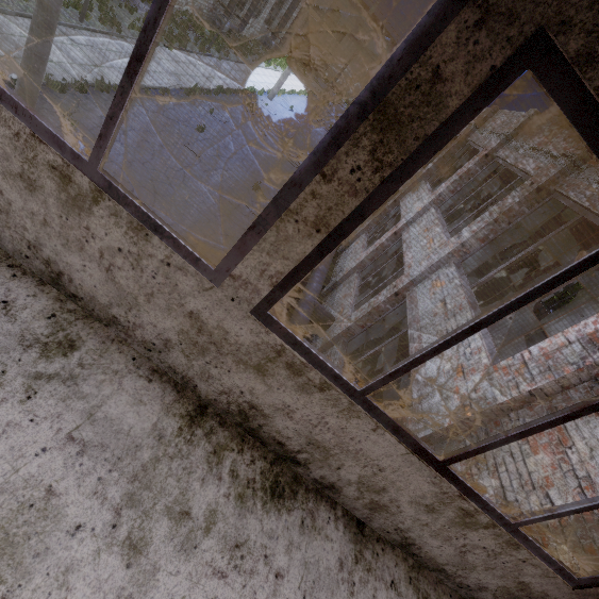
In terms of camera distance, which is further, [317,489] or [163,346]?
[317,489]

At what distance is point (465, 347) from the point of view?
531 cm

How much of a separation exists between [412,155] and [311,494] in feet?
7.28

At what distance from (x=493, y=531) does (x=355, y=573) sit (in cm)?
95

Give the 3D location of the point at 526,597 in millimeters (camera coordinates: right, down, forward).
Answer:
(1717, 2258, 2535)

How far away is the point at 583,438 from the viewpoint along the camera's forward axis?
10.3ft

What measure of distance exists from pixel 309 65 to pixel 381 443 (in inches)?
2630

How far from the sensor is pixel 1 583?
1242 millimetres

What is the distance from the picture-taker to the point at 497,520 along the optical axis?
2.20 m

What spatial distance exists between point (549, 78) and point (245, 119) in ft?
74.7

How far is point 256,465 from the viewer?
7.28ft

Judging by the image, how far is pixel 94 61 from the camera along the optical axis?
13.2 m

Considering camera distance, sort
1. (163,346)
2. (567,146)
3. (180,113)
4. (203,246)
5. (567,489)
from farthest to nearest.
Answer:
(180,113), (203,246), (567,146), (567,489), (163,346)

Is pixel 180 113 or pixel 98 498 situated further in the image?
pixel 180 113

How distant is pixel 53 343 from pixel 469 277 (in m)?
13.0

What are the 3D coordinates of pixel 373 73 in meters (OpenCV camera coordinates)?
(13.67, -41.30, 63.17)

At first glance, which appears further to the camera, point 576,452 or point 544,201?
point 544,201

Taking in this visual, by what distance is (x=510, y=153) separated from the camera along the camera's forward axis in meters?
9.43

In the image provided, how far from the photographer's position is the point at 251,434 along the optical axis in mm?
2307

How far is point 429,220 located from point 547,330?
11.6 meters

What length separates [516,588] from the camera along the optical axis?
8.23 feet

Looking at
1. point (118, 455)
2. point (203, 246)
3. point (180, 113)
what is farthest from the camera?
point (180, 113)

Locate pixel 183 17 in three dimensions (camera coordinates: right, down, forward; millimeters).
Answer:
(-8447, -20522, 25203)
